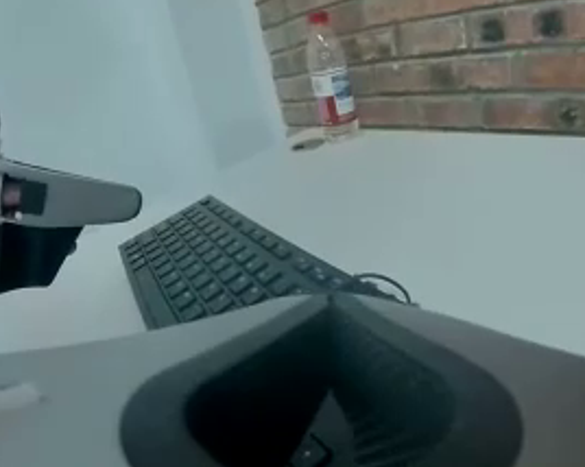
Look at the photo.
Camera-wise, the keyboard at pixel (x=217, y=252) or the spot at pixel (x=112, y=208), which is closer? The spot at pixel (x=112, y=208)
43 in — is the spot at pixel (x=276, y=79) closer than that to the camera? Yes
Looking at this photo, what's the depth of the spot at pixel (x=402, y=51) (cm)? Approx. 43.8 cm
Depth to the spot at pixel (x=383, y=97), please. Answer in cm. Approx. 51.4 cm
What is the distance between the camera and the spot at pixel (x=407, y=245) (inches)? Approx. 10.6 in
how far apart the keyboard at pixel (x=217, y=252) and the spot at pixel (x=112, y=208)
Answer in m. Approx. 0.132 m
